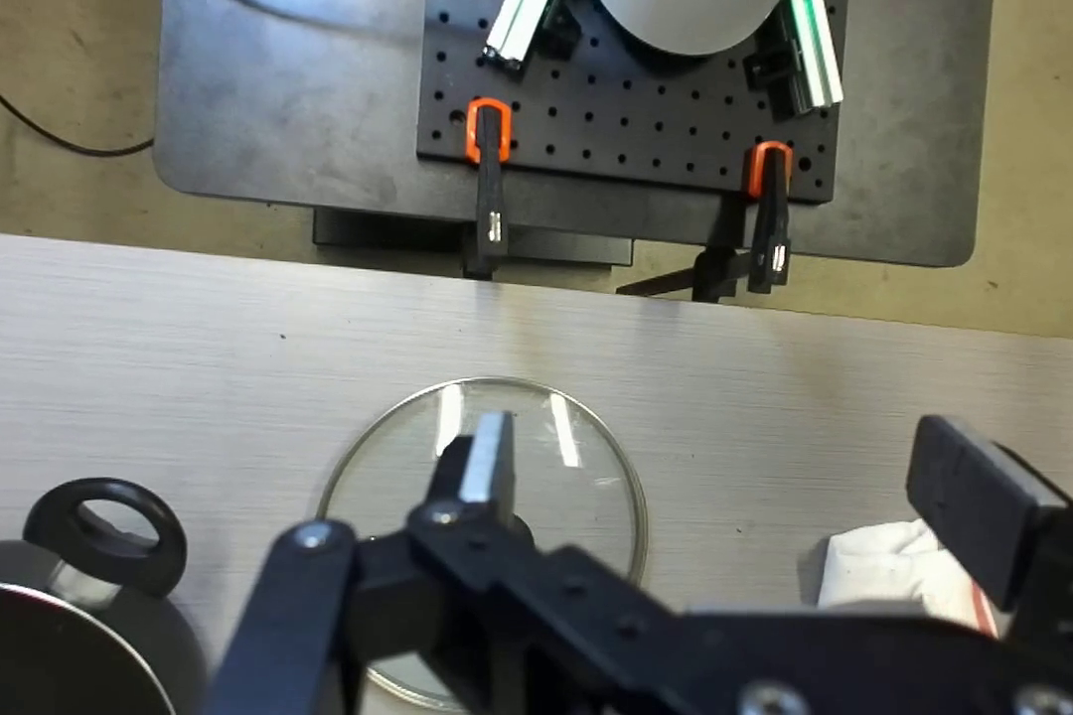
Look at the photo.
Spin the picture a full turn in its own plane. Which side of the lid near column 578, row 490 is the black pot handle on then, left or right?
left

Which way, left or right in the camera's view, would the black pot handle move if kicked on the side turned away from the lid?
right

